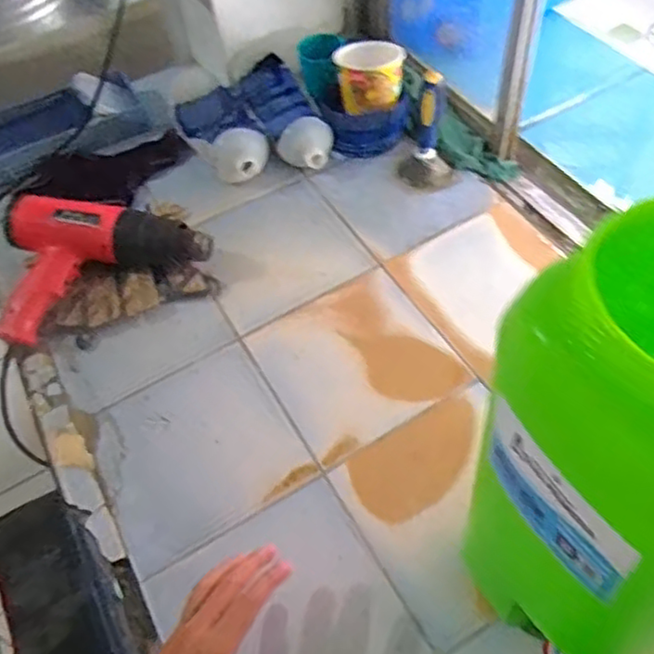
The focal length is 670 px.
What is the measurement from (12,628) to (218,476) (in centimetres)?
106.6

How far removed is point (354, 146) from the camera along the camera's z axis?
943 millimetres

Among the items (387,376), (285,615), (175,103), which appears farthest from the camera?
(175,103)

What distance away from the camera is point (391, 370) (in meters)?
0.748

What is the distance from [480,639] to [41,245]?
668 millimetres

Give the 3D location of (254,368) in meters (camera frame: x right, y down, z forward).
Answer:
(-0.083, 0.047, 0.778)

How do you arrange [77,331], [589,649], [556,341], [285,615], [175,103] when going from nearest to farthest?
[556,341] → [589,649] → [285,615] → [77,331] → [175,103]

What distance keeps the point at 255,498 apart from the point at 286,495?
3.1cm

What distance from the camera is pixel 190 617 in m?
0.537

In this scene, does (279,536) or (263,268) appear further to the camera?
(263,268)

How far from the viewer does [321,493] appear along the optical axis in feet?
2.244

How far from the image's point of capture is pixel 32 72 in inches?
48.08

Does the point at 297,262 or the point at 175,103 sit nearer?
the point at 297,262

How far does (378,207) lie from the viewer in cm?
91.7

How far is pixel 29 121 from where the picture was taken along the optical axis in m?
1.048

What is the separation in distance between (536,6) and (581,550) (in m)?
0.622

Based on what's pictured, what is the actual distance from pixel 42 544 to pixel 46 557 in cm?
3.8

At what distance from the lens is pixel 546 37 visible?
3.365ft

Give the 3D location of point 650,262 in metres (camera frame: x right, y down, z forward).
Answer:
(0.155, -0.031, 0.315)

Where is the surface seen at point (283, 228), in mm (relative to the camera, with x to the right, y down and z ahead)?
(-59, -134, 905)

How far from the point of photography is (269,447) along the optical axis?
2.352 ft

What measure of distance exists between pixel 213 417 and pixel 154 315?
16.3 cm

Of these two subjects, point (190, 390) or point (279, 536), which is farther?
point (190, 390)
